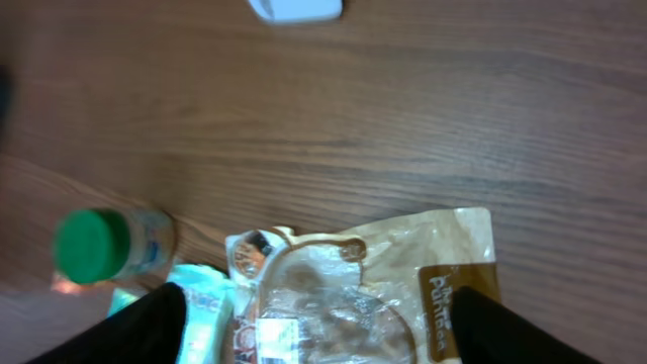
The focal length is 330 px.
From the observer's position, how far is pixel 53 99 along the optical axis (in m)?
0.43

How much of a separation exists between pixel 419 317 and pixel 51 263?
44.5cm

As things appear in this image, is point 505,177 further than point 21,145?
No

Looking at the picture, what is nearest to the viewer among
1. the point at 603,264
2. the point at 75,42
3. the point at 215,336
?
the point at 603,264

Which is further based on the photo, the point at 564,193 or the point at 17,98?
the point at 17,98

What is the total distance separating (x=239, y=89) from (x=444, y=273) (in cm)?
26.2

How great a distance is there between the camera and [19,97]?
0.46 m

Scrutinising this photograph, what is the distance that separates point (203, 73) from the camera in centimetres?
35.9

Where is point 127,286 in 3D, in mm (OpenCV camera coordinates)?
(-218, 120, 367)

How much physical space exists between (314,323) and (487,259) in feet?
0.48

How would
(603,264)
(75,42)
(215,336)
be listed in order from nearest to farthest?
(603,264) → (215,336) → (75,42)

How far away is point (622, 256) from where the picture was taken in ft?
0.76

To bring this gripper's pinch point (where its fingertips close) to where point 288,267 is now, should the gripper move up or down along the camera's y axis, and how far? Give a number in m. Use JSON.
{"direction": "down", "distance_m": 0.040}

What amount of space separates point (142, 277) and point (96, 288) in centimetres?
7.0

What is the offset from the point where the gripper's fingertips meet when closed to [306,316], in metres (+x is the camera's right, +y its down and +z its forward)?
(-0.011, 0.078, 0.176)

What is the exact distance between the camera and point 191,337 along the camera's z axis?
30.4 centimetres

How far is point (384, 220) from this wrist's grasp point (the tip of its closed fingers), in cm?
18.6

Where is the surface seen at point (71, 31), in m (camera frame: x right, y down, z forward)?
(-0.333, -0.199, 0.434)

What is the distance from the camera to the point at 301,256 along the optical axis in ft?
0.93

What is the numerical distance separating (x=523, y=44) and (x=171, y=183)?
36.0 centimetres

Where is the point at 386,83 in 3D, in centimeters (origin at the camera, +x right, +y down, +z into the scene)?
(5.9, -8.7, 29.4)

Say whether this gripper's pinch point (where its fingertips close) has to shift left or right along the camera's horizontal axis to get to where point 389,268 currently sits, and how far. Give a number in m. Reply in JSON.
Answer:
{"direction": "right", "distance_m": 0.055}

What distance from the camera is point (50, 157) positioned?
1.396 feet

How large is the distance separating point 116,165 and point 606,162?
47.6 centimetres

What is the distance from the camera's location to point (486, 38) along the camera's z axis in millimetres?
271

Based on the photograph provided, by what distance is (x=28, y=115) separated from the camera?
446 mm

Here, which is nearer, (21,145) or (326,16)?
(326,16)
